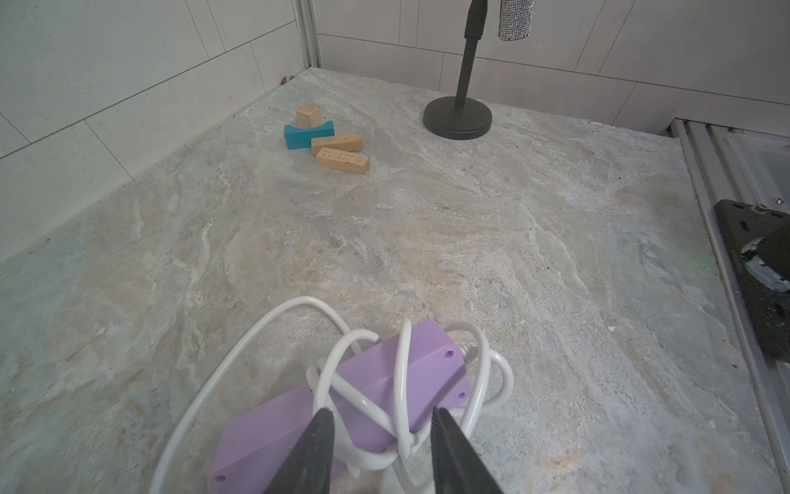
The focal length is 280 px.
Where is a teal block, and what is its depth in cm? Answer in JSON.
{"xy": [297, 136], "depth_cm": 41.5}
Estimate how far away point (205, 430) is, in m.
0.206
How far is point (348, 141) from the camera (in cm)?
41.4
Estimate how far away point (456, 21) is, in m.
0.513
